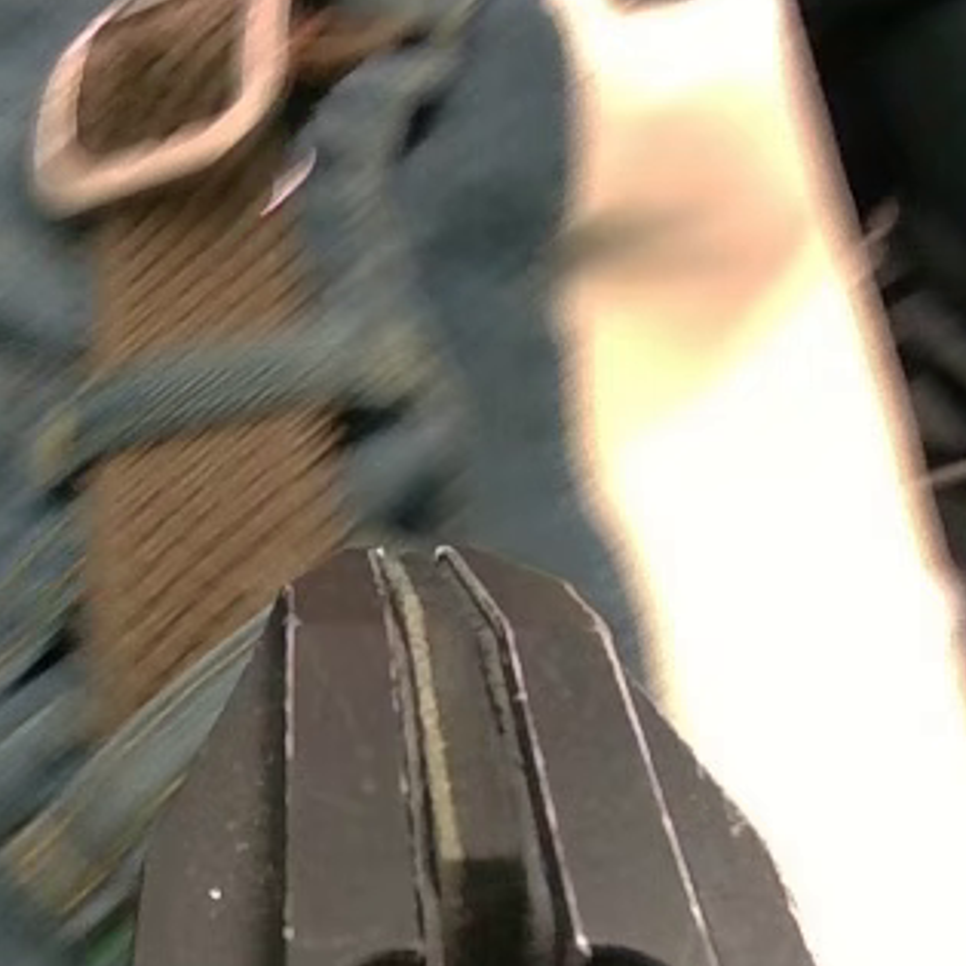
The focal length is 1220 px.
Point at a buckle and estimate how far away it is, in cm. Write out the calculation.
Position in the image: (75, 176)
Edge pixels: (34, 137), (291, 28)
Span in pixels = √((291 - 34)² + (137 - 28)²) = 279 px
True span ≈ 4.8 cm
Depth = focal length · true span / span in pixels = 1220 · 4.8 / 279 = 21.0 cm
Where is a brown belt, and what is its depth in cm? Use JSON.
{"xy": [164, 136], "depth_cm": 20.3}
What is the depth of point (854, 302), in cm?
29.9
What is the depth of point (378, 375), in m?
0.186
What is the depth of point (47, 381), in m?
0.190
